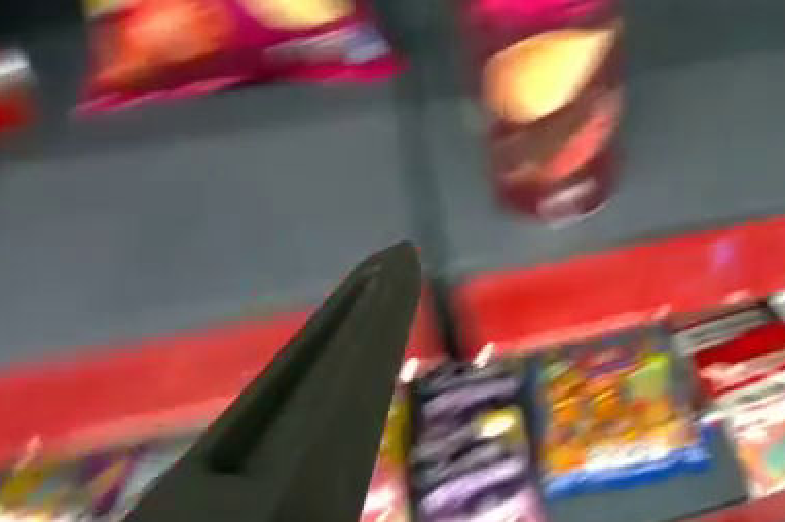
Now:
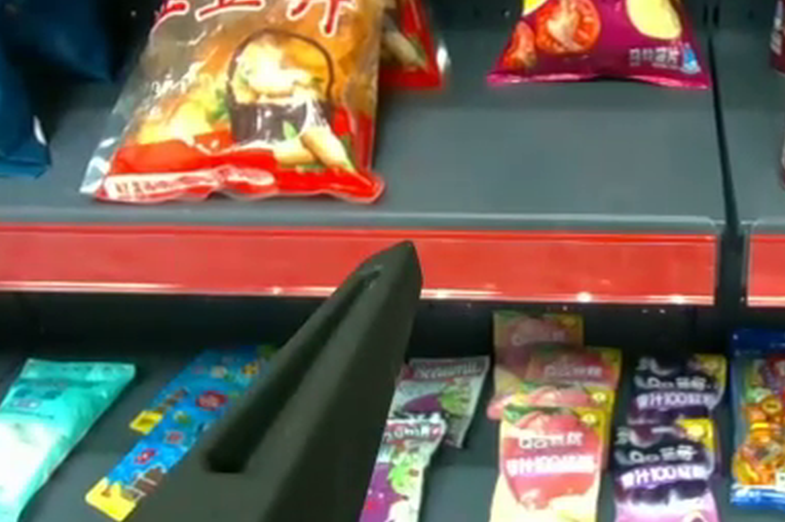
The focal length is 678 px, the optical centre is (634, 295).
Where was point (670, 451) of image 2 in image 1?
[474, 455]
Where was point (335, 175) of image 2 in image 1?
out of view
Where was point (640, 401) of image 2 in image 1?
[430, 408]
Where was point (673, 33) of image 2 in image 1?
[326, 18]
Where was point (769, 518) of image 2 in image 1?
[589, 498]
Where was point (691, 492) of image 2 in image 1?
[506, 494]
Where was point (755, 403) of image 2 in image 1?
[554, 380]
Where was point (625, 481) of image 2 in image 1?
[433, 502]
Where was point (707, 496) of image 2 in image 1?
[525, 492]
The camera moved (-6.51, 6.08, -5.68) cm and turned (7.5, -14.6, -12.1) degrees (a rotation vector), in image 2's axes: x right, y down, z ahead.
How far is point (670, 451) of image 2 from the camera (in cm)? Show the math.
Match in image 1: (474, 455)
Lens distortion: small
Without the rotation = (474, 455) rotated by (-7.5, 14.6, 12.1) degrees = (607, 525)
Disparity in y = 525 - 451 = 74 px
Pixels from centre = 525 - 295 = 230 px
Depth = (focal length * move down - pixels from centre * move ahead) / disparity = (678 * 6.08 - 230 * (-5.68)) / 74 = (4122.24 - (-1306.4)) / 74 = 5428.64 / 74 = 73.4 cm
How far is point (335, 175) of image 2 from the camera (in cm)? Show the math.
Match in image 1: out of view, so can't triangulate
Depth by eye ~ 39.7 cm
